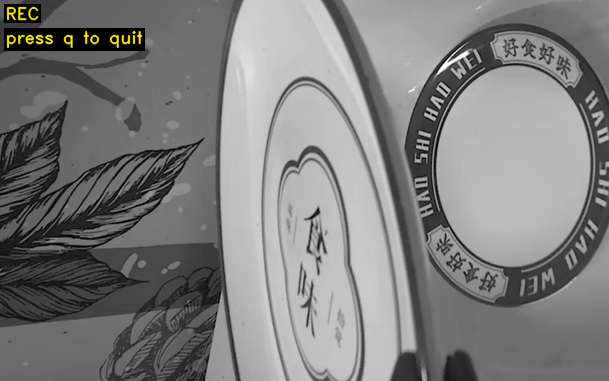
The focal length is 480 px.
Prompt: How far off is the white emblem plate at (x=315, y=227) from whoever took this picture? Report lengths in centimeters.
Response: Close to 16.8 cm.

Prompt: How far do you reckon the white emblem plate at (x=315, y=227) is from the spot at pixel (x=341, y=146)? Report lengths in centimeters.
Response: Somewhere around 3.8 cm.

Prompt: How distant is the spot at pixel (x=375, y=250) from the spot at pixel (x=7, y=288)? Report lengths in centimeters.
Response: Roughly 66.0 cm in a straight line.

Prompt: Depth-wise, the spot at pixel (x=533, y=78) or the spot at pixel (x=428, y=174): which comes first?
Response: That's the spot at pixel (x=533, y=78).

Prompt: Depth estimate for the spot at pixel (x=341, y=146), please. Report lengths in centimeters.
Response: 13.7 cm or so.

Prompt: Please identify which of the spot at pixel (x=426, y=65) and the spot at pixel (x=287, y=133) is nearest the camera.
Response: The spot at pixel (x=287, y=133), by the look of it.

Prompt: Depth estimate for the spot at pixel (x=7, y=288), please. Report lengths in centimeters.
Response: Around 68.8 cm.

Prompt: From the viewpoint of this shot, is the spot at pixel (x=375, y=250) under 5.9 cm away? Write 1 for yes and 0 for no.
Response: 0

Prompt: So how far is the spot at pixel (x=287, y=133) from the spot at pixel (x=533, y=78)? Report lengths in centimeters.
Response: approx 20.6 cm

